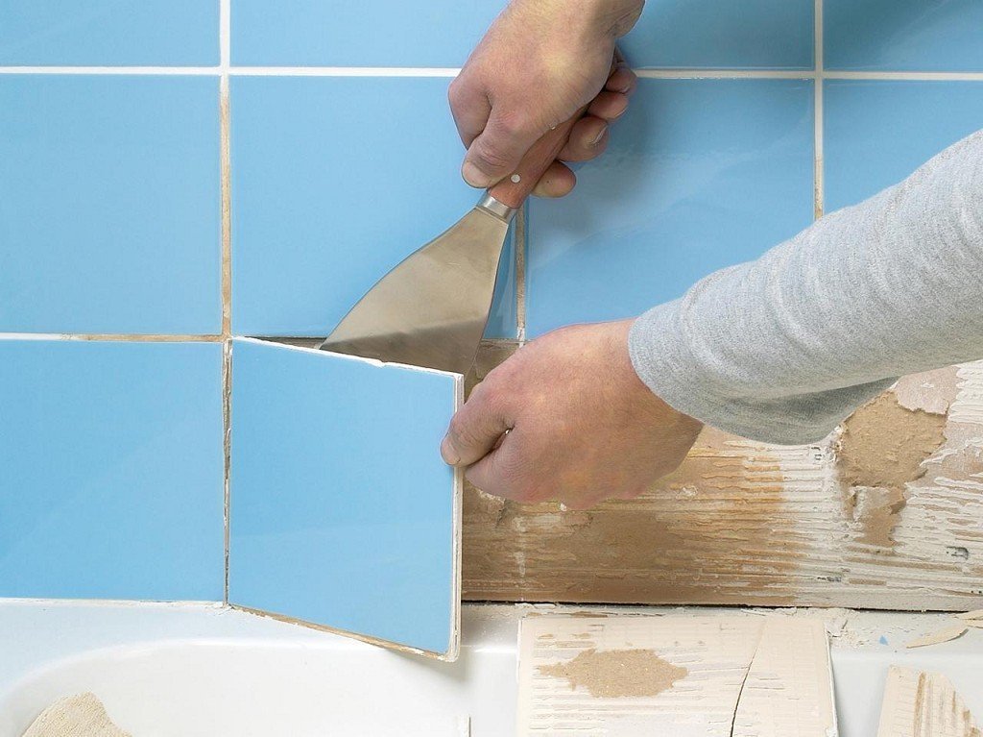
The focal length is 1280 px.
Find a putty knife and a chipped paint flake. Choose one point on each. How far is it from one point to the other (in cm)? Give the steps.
Putty knife: pixel (444, 282), depth ≈ 78.6 cm
Chipped paint flake: pixel (939, 636), depth ≈ 81.1 cm
Difference in the image plane ≈ 38.4 cm
Depth difference = 81.1 - 78.6 = 2.5 cm
Total distance = √(difference in the image plane² + depth difference²) = √(38.4² + 2.5²) = 38.5 cm
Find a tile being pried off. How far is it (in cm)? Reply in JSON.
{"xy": [343, 495], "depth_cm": 80.0}
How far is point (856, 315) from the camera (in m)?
0.573
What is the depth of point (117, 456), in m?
0.840
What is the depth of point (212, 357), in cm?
82.8
